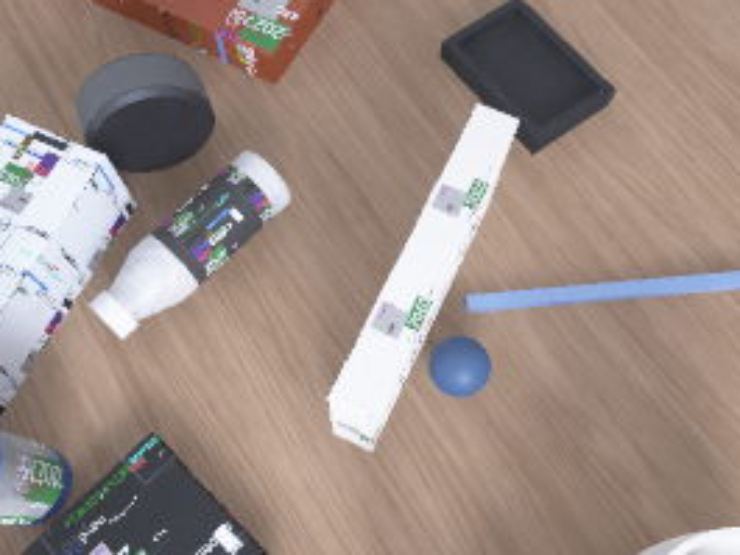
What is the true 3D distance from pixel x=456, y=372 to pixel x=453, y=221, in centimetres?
Approx. 9.3cm
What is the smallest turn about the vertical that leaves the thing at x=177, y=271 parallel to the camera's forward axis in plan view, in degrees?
Approx. 40°
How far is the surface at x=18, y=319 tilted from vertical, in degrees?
Approx. 0°
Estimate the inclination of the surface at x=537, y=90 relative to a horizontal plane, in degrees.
Approx. 0°
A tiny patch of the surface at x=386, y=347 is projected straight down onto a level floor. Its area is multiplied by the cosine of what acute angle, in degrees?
Approx. 1°
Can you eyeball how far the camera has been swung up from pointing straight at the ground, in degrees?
Approx. 23°
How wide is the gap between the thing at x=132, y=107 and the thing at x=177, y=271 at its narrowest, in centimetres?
Approx. 2.9cm
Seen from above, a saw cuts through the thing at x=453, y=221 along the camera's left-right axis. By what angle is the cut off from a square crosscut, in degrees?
Approx. 23°
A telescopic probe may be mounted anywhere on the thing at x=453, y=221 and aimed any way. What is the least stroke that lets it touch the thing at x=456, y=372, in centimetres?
Approx. 0.8cm
